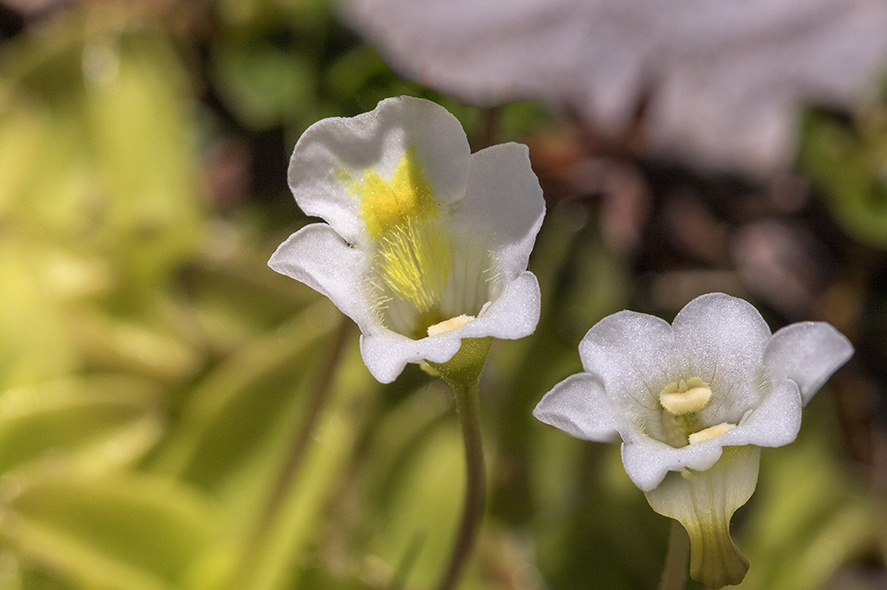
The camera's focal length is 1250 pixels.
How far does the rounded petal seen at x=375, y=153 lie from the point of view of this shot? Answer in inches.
3.3in
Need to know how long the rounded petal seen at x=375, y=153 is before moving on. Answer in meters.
0.012m
